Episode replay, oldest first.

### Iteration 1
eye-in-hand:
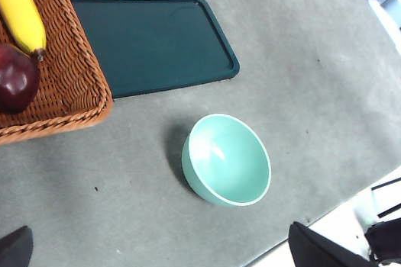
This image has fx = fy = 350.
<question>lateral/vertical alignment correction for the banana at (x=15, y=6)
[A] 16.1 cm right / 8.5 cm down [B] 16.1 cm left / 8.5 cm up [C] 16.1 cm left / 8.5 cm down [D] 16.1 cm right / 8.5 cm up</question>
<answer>B</answer>
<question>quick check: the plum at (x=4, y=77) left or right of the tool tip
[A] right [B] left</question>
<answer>B</answer>
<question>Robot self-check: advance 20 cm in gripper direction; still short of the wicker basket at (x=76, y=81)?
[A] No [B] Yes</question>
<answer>B</answer>

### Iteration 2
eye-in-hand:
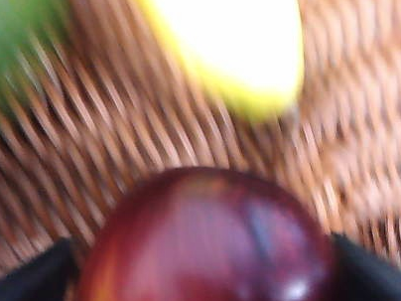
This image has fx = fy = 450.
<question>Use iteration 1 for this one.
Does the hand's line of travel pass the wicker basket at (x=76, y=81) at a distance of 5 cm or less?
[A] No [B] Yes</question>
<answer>A</answer>
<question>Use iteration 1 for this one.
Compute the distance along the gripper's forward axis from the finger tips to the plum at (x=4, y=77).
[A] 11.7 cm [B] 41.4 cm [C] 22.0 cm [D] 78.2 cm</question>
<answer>C</answer>
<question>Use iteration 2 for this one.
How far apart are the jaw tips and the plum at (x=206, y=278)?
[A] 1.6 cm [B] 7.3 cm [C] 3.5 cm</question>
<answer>C</answer>
